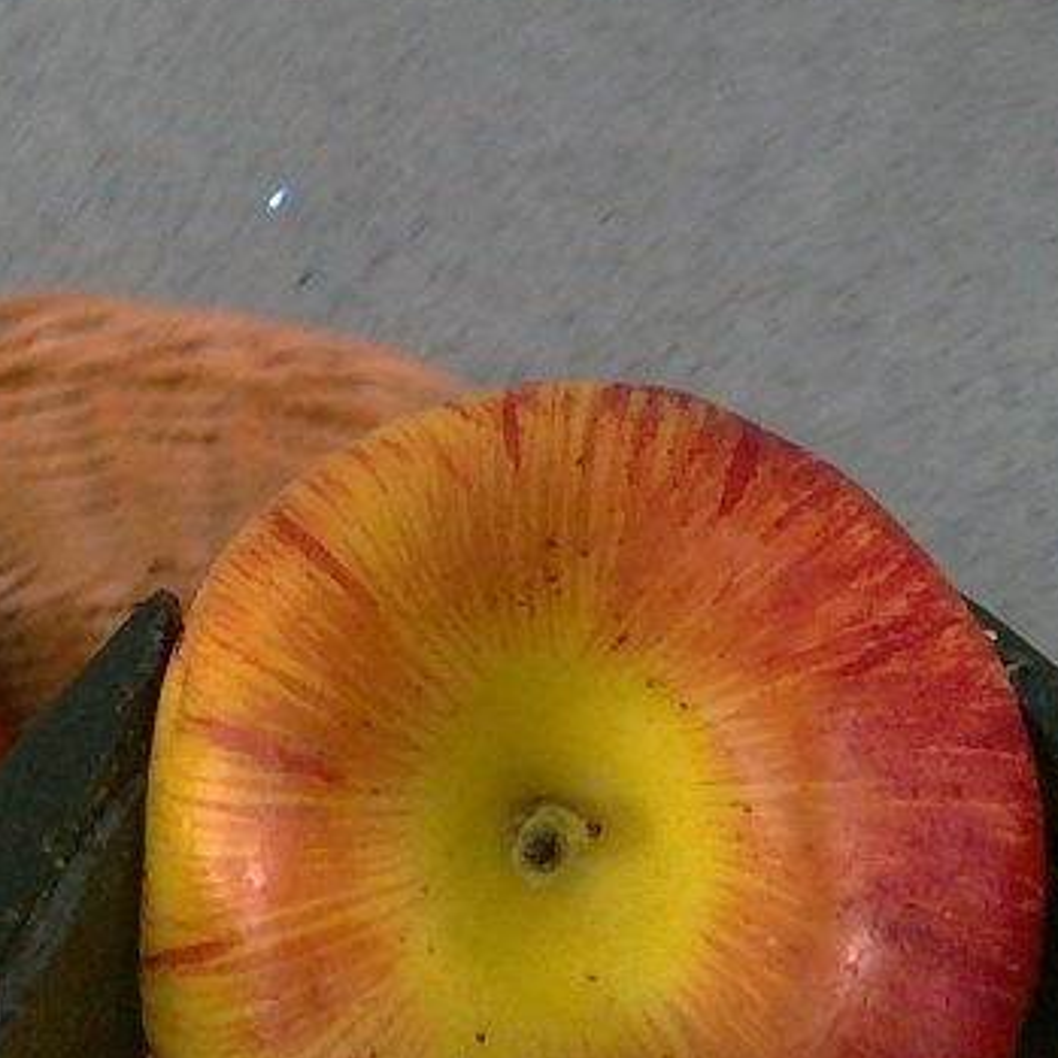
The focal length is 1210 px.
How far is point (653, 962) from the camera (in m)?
0.072
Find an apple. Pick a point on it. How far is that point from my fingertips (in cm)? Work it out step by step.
Where the fingertips would meet: pixel (528, 615), depth ≈ 10.2 cm
Apple: pixel (589, 738), depth ≈ 7.7 cm
Forward = object depth − fingertip depth = 7.7 − 10.2 = -2.5 cm
Right of the fingertips ≈ 0.2 cm
Down from the fingertips ≈ 0.3 cm
Total distance = √(forward² + right² + down²) = √((-2.5)² + 0.2² + 0.3²) = 2.5 cm
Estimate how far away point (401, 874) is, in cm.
7.3
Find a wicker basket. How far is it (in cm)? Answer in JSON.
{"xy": [10, 465], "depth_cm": 21.9}
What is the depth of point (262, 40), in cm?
34.9
